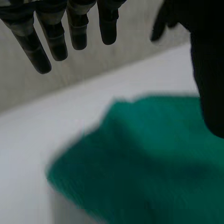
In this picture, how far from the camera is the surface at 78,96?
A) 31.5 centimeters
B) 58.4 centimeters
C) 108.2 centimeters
B
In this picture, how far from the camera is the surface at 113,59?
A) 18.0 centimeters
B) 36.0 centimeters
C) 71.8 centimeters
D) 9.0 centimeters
C
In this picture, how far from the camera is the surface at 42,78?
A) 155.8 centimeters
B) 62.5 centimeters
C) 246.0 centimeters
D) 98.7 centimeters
B
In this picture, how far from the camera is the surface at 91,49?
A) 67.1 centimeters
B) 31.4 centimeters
A
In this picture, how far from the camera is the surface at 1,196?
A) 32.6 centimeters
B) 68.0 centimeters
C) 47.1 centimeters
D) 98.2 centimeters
A
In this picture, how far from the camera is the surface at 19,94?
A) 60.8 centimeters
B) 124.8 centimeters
A
